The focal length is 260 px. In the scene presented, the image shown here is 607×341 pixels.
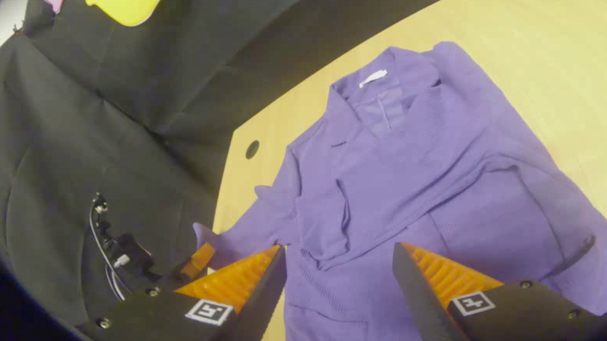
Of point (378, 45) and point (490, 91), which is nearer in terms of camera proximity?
point (490, 91)

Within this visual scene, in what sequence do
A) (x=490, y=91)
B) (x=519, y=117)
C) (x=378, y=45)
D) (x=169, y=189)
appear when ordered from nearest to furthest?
(x=519, y=117), (x=490, y=91), (x=378, y=45), (x=169, y=189)

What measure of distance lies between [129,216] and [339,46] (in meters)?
1.06

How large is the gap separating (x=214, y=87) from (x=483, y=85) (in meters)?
0.64

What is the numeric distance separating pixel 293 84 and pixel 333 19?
22.8 cm

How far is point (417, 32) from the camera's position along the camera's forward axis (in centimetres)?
37.2

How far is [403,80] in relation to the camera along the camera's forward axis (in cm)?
32.1

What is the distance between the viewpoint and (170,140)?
0.89 meters

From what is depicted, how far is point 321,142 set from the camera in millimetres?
425

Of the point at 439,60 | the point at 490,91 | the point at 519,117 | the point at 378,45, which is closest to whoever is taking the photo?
the point at 519,117

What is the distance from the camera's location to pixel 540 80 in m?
0.17

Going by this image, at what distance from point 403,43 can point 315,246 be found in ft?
1.42

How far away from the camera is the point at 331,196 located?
0.34m

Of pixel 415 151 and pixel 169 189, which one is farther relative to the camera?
pixel 169 189

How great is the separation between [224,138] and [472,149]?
0.81m

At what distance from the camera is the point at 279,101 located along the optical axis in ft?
2.14

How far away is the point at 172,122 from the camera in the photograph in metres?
0.79

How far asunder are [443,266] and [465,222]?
128 mm

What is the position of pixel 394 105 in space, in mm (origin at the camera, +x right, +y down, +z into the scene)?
(134, -107, 339)

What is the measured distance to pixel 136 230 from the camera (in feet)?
2.91

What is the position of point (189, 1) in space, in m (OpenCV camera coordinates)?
(-0.277, -0.409, 0.395)

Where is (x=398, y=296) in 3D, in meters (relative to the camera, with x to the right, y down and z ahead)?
(0.091, 0.152, 0.214)

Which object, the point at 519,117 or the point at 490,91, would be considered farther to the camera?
the point at 490,91
